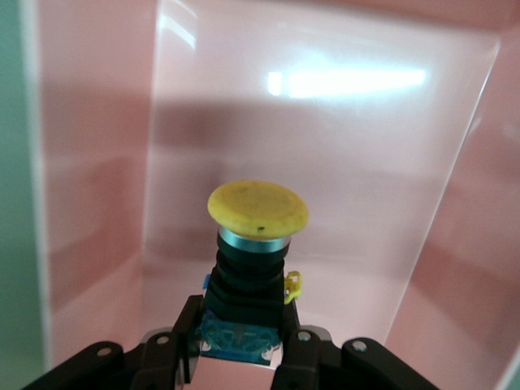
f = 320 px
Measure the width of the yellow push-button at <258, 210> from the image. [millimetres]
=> Close to 39 mm.
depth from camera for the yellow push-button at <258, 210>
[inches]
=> 4.7 in, roughly.
